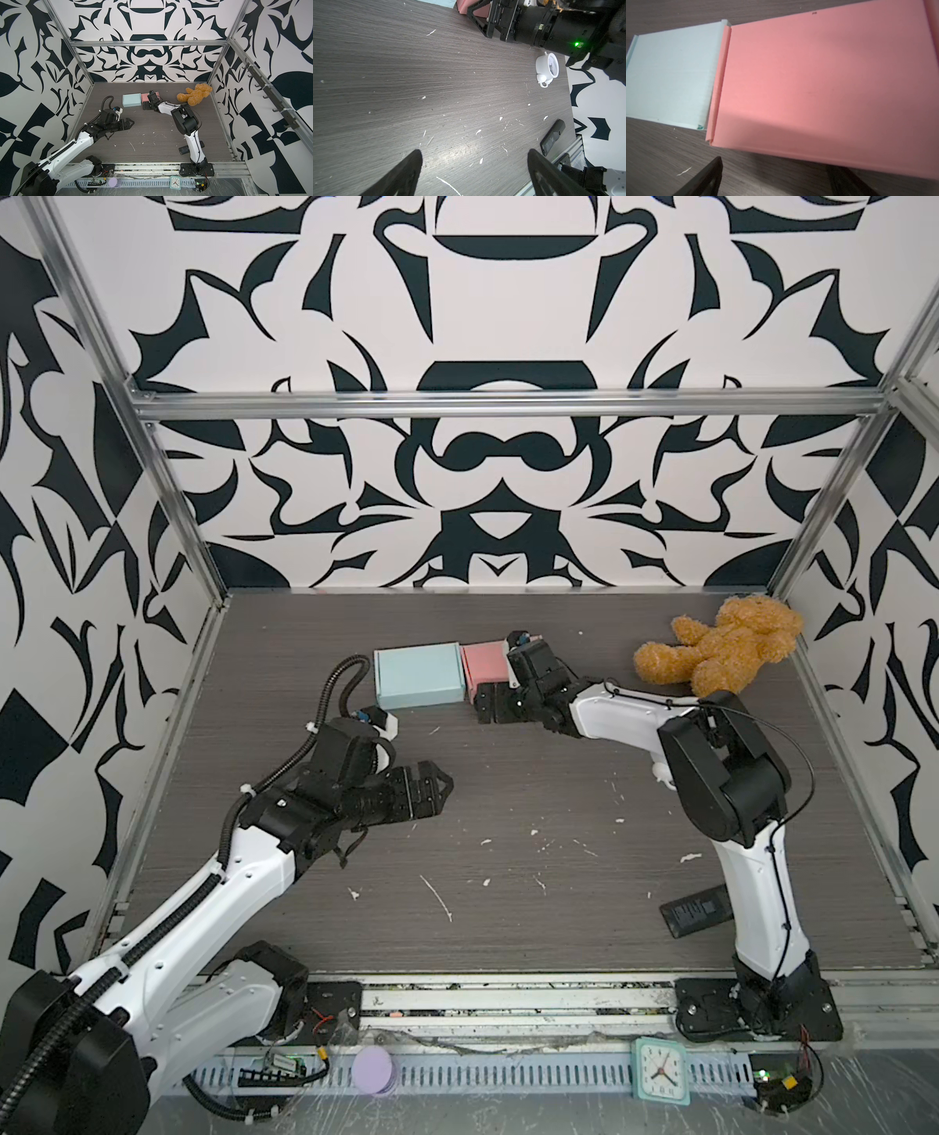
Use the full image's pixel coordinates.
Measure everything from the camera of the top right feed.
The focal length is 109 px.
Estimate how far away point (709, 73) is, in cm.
10.4
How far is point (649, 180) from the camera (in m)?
0.148
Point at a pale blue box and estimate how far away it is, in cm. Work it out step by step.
Position in the image: (670, 73)
Edges: (664, 123), (680, 28)
Size in the image = sqrt((680 - 664)**2 + (123 - 28)**2) = 96 px
True size ~ 10.2 cm
Depth = focal length * true size / size in the image = 109 * 10.2 / 96 = 11.6 cm
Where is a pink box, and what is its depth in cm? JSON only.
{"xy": [821, 76], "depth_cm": 7.8}
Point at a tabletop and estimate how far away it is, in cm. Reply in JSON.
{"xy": [659, 153], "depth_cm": 15.3}
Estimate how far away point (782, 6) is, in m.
0.148
